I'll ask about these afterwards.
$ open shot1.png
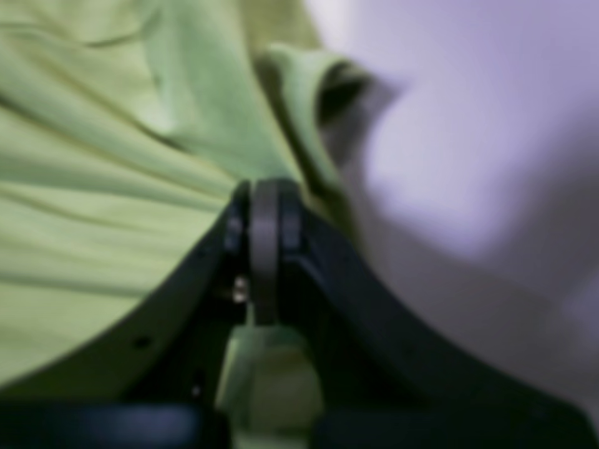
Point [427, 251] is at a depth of 13.1 cm.
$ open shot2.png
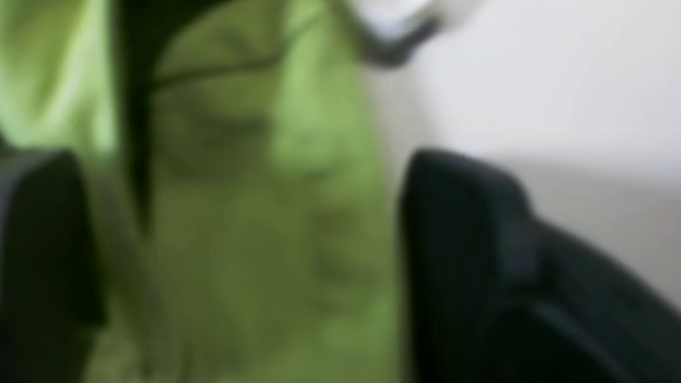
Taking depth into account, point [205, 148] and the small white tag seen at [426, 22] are 4.9 cm apart.
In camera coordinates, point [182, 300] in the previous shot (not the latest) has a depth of 6.7 cm.
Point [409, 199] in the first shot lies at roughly 13.1 cm from the camera.
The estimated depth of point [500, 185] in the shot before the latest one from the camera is 13.5 cm.
